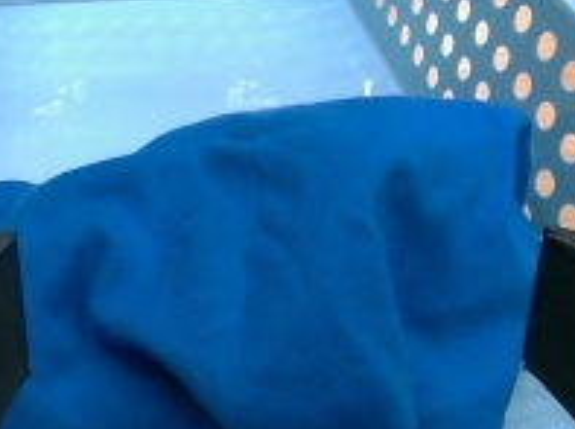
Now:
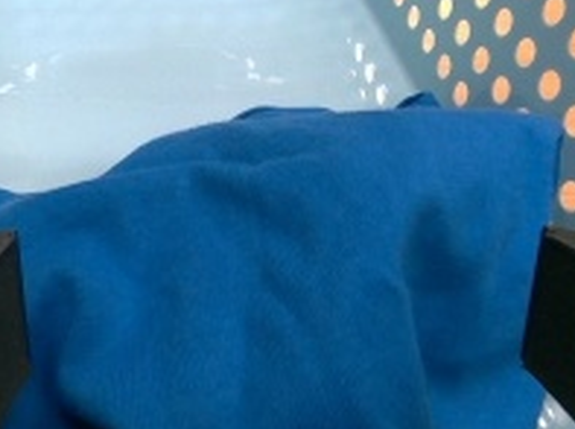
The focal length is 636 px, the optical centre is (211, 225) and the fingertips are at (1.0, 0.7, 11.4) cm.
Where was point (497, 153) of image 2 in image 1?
[462, 129]
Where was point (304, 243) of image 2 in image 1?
[294, 196]
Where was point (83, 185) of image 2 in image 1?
[111, 161]
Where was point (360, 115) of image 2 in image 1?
[344, 101]
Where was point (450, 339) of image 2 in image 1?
[426, 290]
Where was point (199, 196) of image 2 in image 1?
[208, 166]
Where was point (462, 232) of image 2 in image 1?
[432, 193]
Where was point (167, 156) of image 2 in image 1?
[182, 139]
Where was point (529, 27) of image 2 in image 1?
[503, 36]
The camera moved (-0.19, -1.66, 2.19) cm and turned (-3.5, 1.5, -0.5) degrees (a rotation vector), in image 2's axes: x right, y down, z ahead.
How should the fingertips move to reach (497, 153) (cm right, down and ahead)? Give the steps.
In image 1: (462, 129)
Lens distortion: small
Corrected for the turn = (462, 129) rotated by (3.5, -1.5, 0.5) degrees = (447, 92)
Disparity in y = 92 - 153 = -61 px
Pixels from centre = 92 - 225 = -133 px
Depth = (focal length × move down - pixels from centre × move ahead) / disparity = (636 × (-1.66) - (-133) × 2.19) / (-61) = (-1055.76 - (-291.27)) / (-61) = -764.49 / (-61) = 12.5 cm
Right of the camera = (x - centre x) × depth / focal length = (497 - 211) × 12.5 / 636 = 5.6 cm
Down from the camera = (y - centre y) × depth / focal length = (153 - 225) × 12.5 / 636 = -1.4 cm
Offset = (right, down, depth) - fingertips = (5.6, -1.4, 12.5) - (1.0, 0.7, 11.4) = (4.6, -2.1, 1.1) cm
Between the fingers? no
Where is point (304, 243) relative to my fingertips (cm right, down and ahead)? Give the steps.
In image 1: (294, 196)
Lens distortion: small
Corrected for the turn = (294, 196) rotated by (3.5, -1.5, 0.5) degrees = (278, 158)
Disparity in y = 158 - 243 = -85 px
Pixels from centre = 158 - 225 = -67 px
Depth = (focal length × move down - pixels from centre × move ahead) / disparity = (636 × (-1.66) - (-67) × 2.19) / (-85) = (-1055.76 - (-146.73)) / (-85) = -909.03 / (-85) = 10.7 cm
Right of the camera = (x - centre x) × depth / focal length = (304 - 211) × 10.7 / 636 = 1.6 cm
Down from the camera = (y - centre y) × depth / focal length = (243 - 225) × 10.7 / 636 = 0.3 cm
Offset = (right, down, depth) - fingertips = (1.6, 0.3, 10.7) - (1.0, 0.7, 11.4) = (0.6, -0.4, -0.7) cm
Between the fingers? yes
